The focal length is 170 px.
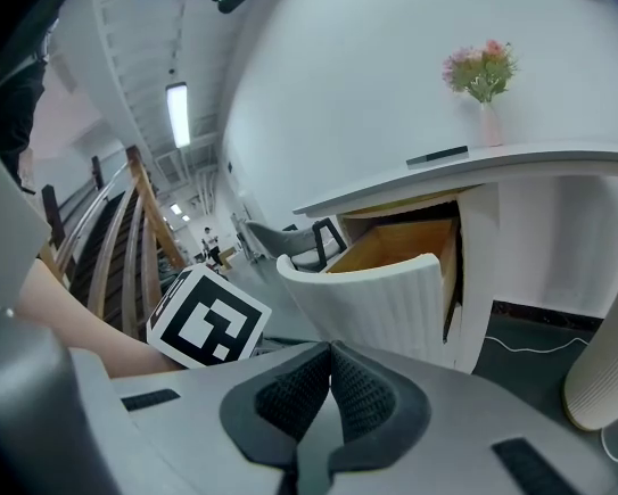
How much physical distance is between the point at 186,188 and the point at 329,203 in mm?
5085

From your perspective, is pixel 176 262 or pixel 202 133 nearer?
pixel 176 262

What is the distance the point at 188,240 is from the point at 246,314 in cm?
547.1

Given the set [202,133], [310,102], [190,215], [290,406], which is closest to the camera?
[290,406]

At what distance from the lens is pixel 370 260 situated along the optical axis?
41.1 centimetres

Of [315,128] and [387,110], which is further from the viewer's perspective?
[315,128]

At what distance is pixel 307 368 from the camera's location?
7.8 cm

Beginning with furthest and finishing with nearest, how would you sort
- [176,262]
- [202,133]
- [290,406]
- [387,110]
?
[202,133], [176,262], [387,110], [290,406]

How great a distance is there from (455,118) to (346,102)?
53.2 cm

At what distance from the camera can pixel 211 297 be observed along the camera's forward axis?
0.110 m

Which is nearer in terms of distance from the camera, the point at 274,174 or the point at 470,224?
the point at 470,224

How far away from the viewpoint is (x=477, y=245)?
215 millimetres

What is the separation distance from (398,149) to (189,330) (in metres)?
0.879

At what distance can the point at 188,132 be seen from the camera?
1924 mm

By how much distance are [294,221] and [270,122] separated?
0.967 metres

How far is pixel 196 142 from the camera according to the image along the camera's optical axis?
8.039 ft

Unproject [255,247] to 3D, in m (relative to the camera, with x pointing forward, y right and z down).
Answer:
(3.826, -1.200, -0.004)

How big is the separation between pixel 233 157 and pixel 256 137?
40.89 inches

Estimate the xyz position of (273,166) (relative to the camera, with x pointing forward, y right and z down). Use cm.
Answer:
(162.2, -35.6, -79.4)

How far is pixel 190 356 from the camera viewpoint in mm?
88

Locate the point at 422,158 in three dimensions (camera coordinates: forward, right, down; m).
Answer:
(0.348, 0.276, -0.226)

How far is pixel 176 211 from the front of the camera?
428.2 cm

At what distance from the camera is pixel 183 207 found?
4.381 meters
